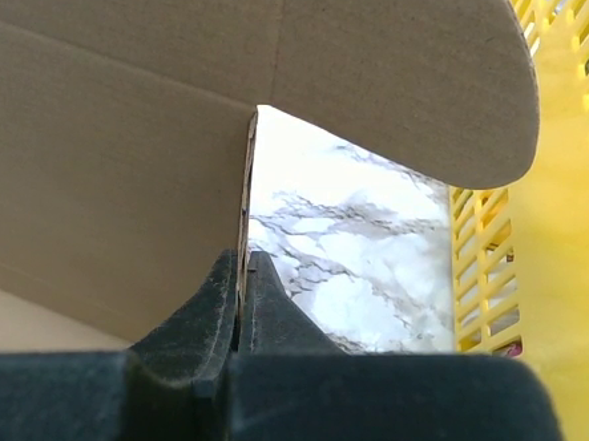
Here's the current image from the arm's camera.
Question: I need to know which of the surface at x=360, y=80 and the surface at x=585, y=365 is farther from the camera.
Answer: surface at x=585, y=365

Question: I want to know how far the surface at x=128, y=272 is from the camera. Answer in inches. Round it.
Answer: 9

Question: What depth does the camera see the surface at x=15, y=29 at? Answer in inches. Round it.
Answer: 5

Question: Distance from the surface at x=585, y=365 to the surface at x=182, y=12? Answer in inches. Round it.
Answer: 7

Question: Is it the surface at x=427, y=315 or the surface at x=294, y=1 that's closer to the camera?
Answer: surface at x=294, y=1

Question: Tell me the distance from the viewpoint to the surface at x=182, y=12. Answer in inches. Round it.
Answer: 4

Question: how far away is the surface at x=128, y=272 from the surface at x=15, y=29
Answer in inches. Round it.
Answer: 5

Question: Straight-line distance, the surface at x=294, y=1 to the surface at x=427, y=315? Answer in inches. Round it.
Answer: 12

